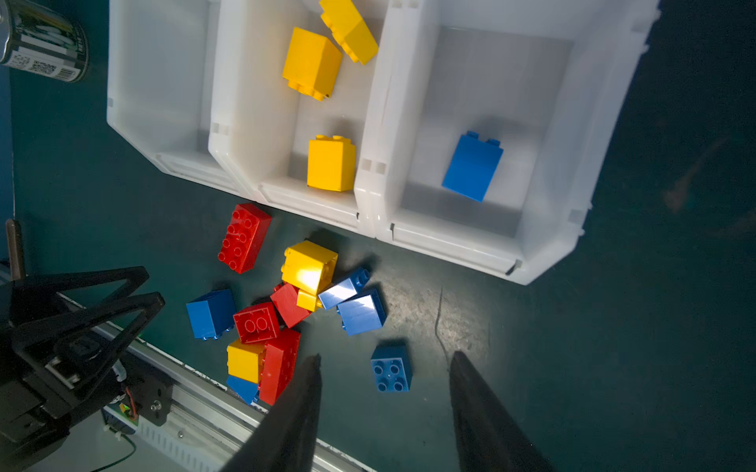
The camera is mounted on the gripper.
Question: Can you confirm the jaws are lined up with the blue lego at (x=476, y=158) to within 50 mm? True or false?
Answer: false

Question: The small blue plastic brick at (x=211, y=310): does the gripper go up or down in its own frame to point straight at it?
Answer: down

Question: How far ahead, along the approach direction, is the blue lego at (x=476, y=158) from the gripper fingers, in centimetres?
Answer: 12.9 cm

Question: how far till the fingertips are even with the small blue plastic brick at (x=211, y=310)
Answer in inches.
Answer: 6.1 in

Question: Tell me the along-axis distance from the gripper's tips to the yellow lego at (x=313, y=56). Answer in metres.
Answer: 0.188 m

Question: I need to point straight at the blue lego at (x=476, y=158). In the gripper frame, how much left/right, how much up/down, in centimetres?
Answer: right: 7.3 cm, up: 3.9 cm

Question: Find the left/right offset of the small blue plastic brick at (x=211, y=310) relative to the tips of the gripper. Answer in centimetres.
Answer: left: 17.8 cm

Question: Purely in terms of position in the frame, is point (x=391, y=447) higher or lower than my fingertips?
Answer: lower

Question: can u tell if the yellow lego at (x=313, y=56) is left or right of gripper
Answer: left

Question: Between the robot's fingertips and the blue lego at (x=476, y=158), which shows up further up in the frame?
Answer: the blue lego at (x=476, y=158)

